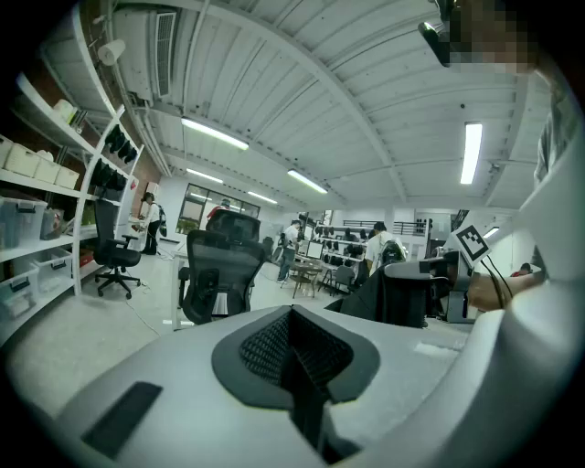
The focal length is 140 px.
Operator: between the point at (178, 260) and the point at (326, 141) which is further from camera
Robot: point at (326, 141)
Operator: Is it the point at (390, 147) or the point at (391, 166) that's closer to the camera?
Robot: point at (390, 147)
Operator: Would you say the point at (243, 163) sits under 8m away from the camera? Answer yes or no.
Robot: yes
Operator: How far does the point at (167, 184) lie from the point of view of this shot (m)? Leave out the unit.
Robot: 4.19
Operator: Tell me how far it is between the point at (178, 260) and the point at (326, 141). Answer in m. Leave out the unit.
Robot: 2.72
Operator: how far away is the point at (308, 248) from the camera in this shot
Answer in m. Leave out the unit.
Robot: 3.86
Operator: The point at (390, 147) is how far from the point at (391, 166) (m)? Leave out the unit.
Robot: 0.40
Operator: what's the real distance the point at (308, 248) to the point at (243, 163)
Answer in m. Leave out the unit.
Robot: 3.07
